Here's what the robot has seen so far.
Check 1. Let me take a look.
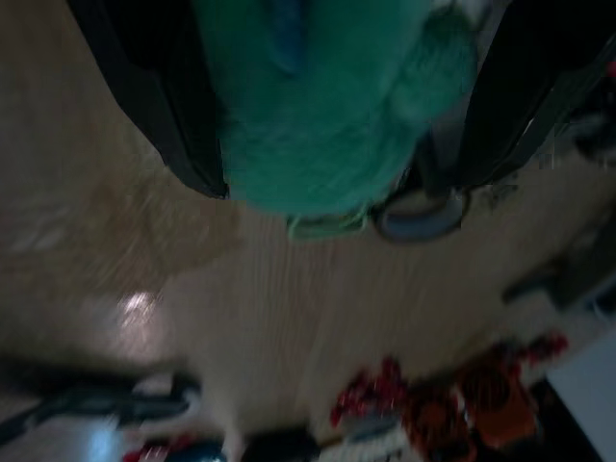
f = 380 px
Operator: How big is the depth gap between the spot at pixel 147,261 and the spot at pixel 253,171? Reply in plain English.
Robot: Around 9.9 centimeters, I think.
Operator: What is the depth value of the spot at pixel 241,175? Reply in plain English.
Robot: Depth: 11.0 centimeters.
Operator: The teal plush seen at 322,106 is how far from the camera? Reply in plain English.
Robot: Around 8.7 centimeters.
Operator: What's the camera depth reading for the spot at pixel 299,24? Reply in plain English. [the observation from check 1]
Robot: 7.6 centimeters from the camera.
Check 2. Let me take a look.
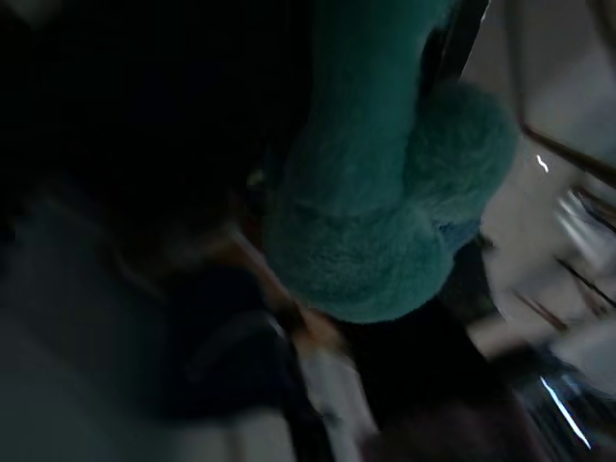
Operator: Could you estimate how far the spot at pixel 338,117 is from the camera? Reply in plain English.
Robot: Its depth is about 6.5 centimeters.
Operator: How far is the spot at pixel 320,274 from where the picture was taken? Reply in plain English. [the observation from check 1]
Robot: About 25.4 centimeters.
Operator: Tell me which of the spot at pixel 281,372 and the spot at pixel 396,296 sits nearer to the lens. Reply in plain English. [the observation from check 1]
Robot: The spot at pixel 396,296 is closer.
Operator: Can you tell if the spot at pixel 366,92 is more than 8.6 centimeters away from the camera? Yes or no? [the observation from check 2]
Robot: no
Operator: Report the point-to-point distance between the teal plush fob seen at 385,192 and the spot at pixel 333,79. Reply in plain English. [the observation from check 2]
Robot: They're about 2.1 centimeters apart.
